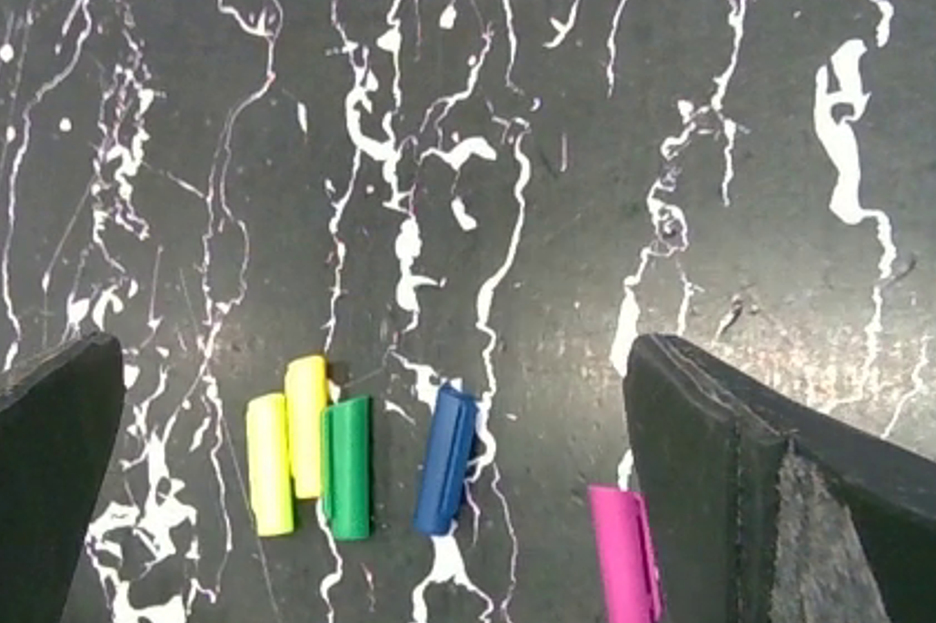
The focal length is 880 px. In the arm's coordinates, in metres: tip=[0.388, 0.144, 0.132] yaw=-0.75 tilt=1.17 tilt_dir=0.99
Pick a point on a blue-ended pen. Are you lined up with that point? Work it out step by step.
Blue-ended pen: pixel (454, 414)
Going straight down, the gripper lands at: (529, 404)
Error right in the picture ≈ -0.019 m
Error up in the picture ≈ -0.003 m
Picture right, in the arm's axes = (cos(yaw), sin(yaw)) = (cos(-0.75), sin(-0.75)) = (0.732, -0.682)
Picture up, in the arm's axes = (-sin(yaw), cos(yaw)) = (0.682, 0.732)
Move = error right · picture right + error up · picture up = -0.019 · (0.732, -0.682) + (-0.003) · (0.682, 0.732) = (-0.016, 0.011) m
Target = tip + move = (0.388, 0.144) + (-0.016, 0.011) = (0.372, 0.155) m
Distance to move = √((-0.016)² + 0.011²) = 0.019 m
Lined up (within 0.02 m)? 0.019 < 0.02, so yes
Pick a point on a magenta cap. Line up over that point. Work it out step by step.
Magenta cap: pixel (619, 510)
Going straight down, the gripper lands at: (529, 404)
Error right in the picture ≈ 0.026 m
Error up in the picture ≈ -0.029 m
Picture right, in the arm's axes = (cos(yaw), sin(yaw)) = (cos(-0.75), sin(-0.75)) = (0.732, -0.682)
Picture up, in the arm's axes = (-sin(yaw), cos(yaw)) = (0.682, 0.732)
Move = error right · picture right + error up · picture up = 0.026 · (0.732, -0.682) + (-0.029) · (0.682, 0.732) = (-0.001, -0.039) m
Target = tip + move = (0.388, 0.144) + (-0.001, -0.039) = (0.387, 0.105) m
Distance to move = √((-0.001)² + (-0.039)²) = 0.039 m
Lined up to begin with (within 0.02 m)? 0.039 ≥ 0.02, so no
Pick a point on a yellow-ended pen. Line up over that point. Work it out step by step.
Yellow-ended pen: pixel (267, 441)
Going straight down, the gripper lands at: (529, 404)
Error right in the picture ≈ -0.080 m
Error up in the picture ≈ -0.009 m
Picture right, in the arm's axes = (cos(yaw), sin(yaw)) = (cos(-0.75), sin(-0.75)) = (0.732, -0.682)
Picture up, in the arm's axes = (-sin(yaw), cos(yaw)) = (0.682, 0.732)
Move = error right · picture right + error up · picture up = -0.080 · (0.732, -0.682) + (-0.009) · (0.682, 0.732) = (-0.065, 0.048) m
Target = tip + move = (0.388, 0.144) + (-0.065, 0.048) = (0.323, 0.192) m
Distance to move = √((-0.065)² + 0.048²) = 0.081 m
Lined up to begin with (within 0.02 m)? 0.081 ≥ 0.02, so no
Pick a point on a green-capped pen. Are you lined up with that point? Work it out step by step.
Green-capped pen: pixel (345, 419)
Going straight down, the gripper lands at: (529, 404)
Error right in the picture ≈ -0.053 m
Error up in the picture ≈ -0.003 m
Picture right, in the arm's axes = (cos(yaw), sin(yaw)) = (cos(-0.75), sin(-0.75)) = (0.732, -0.682)
Picture up, in the arm's axes = (-sin(yaw), cos(yaw)) = (0.682, 0.732)
Move = error right · picture right + error up · picture up = -0.053 · (0.732, -0.682) + (-0.003) · (0.682, 0.732) = (-0.041, 0.034) m
Target = tip + move = (0.388, 0.144) + (-0.041, 0.034) = (0.347, 0.178) m
Distance to move = √((-0.041)² + 0.034²) = 0.053 m
Lined up (within 0.02 m)? 0.053 ≥ 0.02, so no
